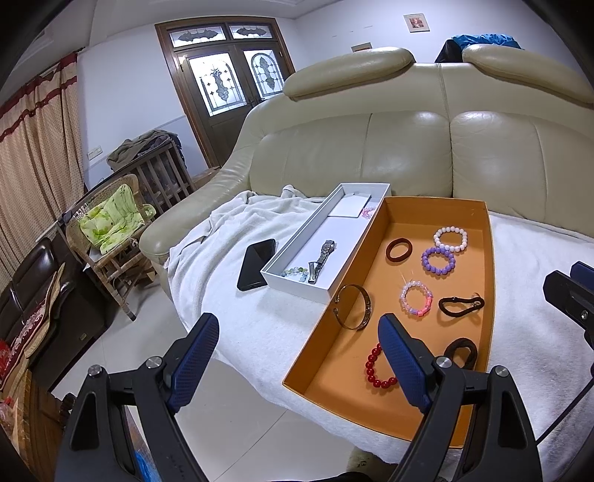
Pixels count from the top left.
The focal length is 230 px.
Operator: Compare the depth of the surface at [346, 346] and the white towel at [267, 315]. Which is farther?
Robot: white towel at [267, 315]
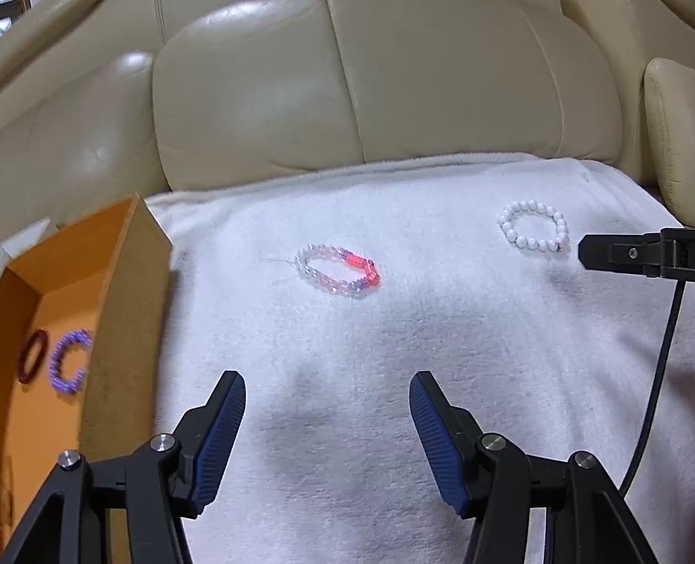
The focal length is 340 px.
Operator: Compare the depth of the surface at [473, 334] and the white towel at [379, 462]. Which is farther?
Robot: surface at [473, 334]
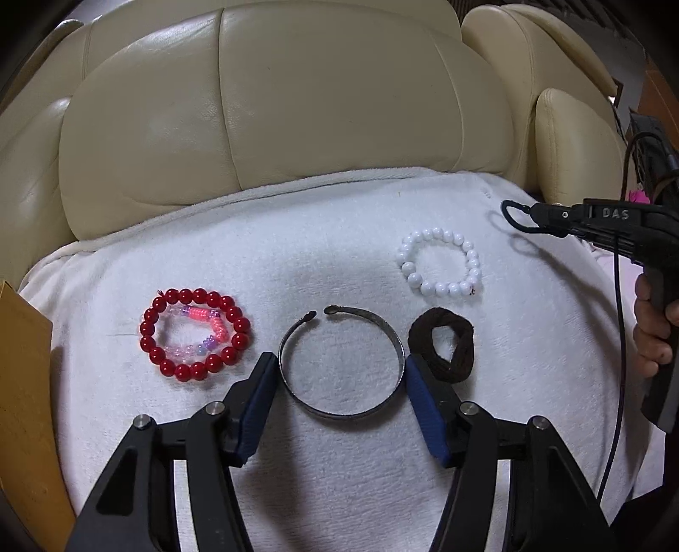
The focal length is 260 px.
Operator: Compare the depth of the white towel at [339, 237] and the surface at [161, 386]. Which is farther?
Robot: white towel at [339, 237]
